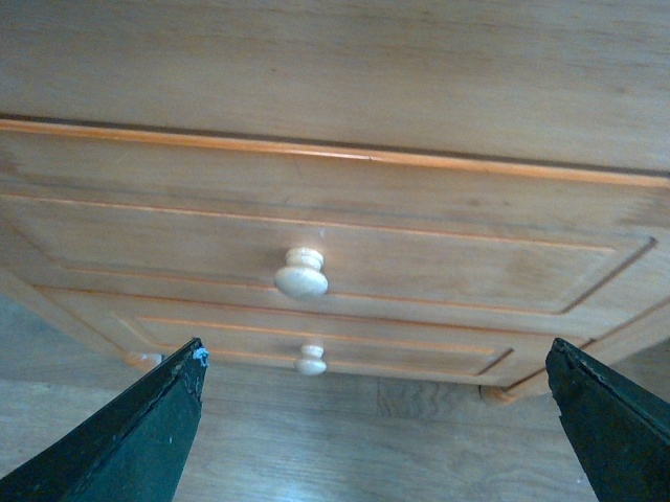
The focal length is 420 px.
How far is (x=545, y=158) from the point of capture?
0.133 metres

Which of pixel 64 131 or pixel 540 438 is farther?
pixel 540 438

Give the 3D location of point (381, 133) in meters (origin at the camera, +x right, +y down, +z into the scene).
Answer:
(0.014, -0.038, 0.130)

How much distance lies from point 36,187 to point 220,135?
3.62 inches

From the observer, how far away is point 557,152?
130mm

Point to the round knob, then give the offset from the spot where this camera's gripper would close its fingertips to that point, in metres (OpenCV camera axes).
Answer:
(302, 274), offset (-0.023, -0.014, 0.085)

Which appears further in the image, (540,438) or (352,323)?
(540,438)

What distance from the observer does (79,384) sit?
49.1 centimetres

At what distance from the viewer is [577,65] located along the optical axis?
0.340 ft

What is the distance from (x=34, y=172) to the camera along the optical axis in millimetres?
162

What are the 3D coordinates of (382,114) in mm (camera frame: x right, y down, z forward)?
(14, -42, 123)

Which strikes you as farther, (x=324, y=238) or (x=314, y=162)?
(x=324, y=238)

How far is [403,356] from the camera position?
1.070 ft

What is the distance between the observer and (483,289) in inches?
8.31

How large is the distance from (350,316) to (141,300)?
0.138 m

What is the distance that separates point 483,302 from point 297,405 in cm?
32.2

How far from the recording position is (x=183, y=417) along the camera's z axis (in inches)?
3.42

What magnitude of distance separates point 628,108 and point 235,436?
1.541 ft
